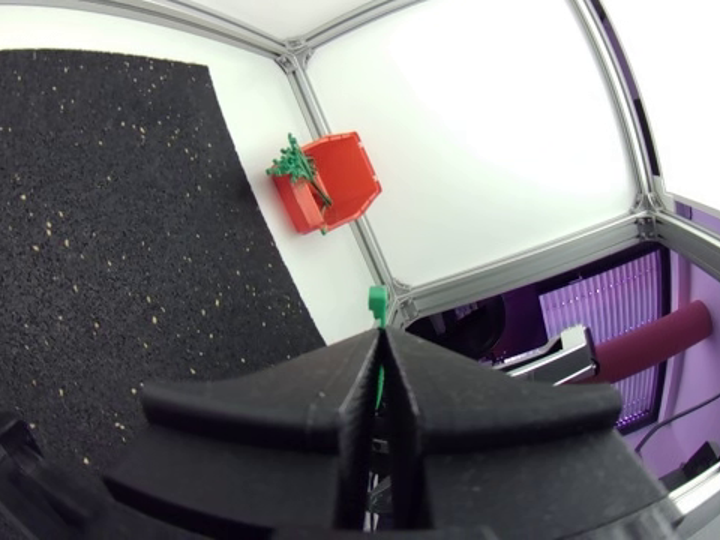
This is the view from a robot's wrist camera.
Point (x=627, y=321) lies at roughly 221.8 centimetres from the camera.
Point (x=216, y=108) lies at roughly 43.7 centimetres from the camera.
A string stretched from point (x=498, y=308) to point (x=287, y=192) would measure 88.6 centimetres.
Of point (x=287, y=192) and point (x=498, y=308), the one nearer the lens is point (x=287, y=192).
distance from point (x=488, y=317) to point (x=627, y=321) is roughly 208.7 centimetres
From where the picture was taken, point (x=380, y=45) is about 69.1 centimetres away.
